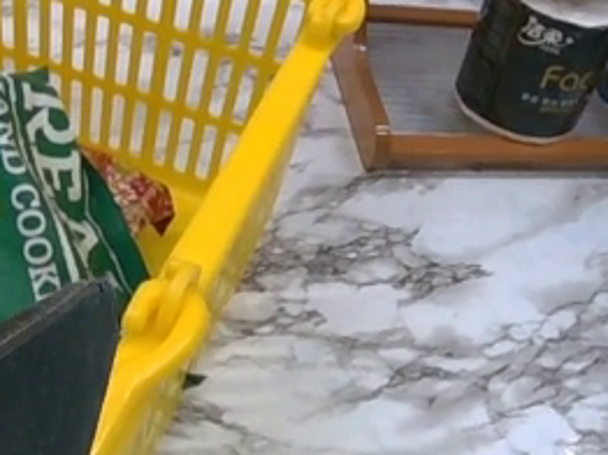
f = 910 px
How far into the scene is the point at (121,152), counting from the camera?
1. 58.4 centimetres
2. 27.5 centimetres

1. 58.4 centimetres

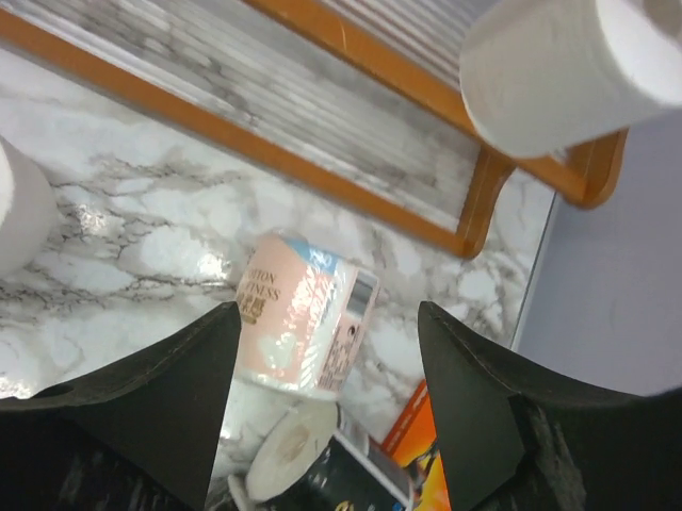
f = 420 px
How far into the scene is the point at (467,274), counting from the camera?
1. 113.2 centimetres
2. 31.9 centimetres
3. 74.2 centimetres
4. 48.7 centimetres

4. 48.7 centimetres

